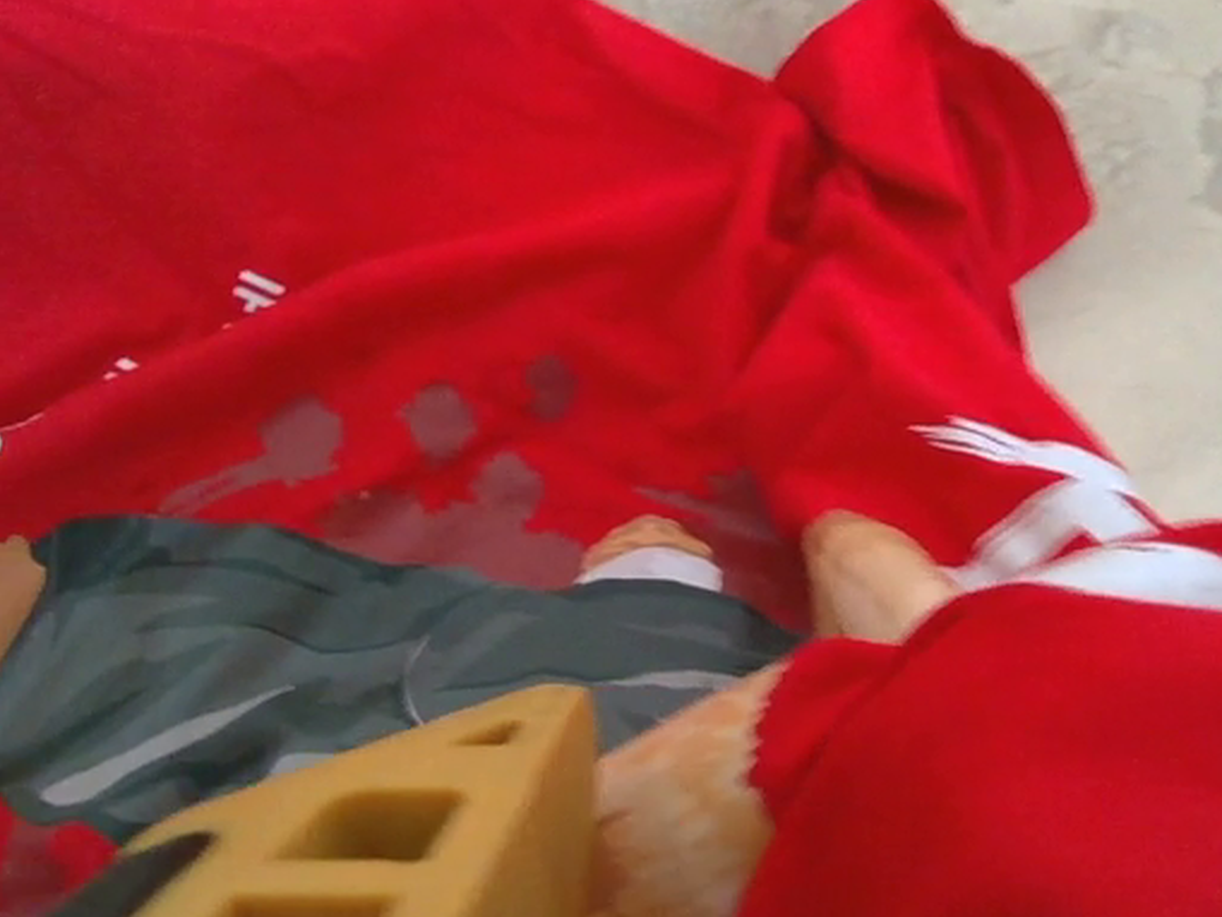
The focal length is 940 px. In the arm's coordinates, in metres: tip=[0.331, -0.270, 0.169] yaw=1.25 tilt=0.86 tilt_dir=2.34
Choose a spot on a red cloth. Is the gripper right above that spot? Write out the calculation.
Red cloth: pixel (1074, 774)
Going straight down, the gripper lands at: (754, 719)
Gap right in the image ≈ 0.009 m
Gap up in the image ≈ -0.002 m
Image right, in the arm's axes = (cos(yaw), sin(yaw)) = (cos(1.25), sin(1.25)) = (0.315, 0.949)
Image up, in the arm's axes = (-sin(yaw), cos(yaw)) = (-0.949, 0.315)
Move = gap right · image right + gap up · image up = 0.009 · (0.315, 0.949) + (-0.002) · (-0.949, 0.315) = (0.005, 0.008) m
Goal = tip + move = (0.331, -0.270) + (0.005, 0.008) = (0.336, -0.262) m
Length of the move = √(0.005² + 0.008²) = 0.009 m
Lined up (within 0.02 m)? 0.009 < 0.02, so yes
